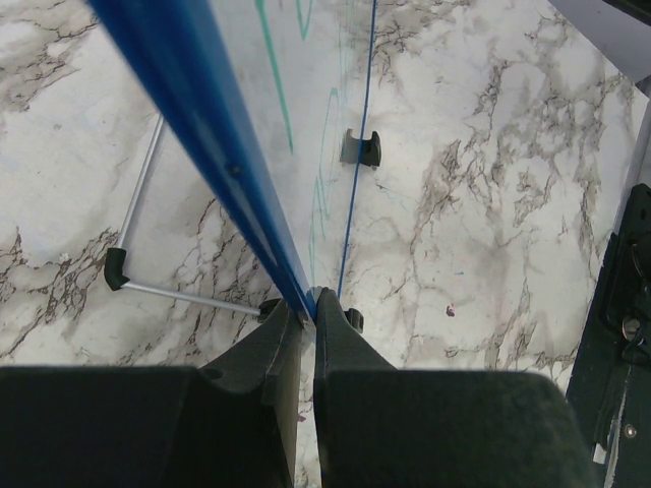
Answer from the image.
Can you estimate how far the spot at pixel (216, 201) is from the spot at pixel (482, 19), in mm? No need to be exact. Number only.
380
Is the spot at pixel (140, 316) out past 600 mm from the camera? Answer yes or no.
No
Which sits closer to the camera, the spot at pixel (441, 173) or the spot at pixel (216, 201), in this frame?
spot at pixel (216, 201)
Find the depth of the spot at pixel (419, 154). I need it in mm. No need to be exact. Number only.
365
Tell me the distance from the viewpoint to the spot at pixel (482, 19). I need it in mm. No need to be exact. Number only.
449
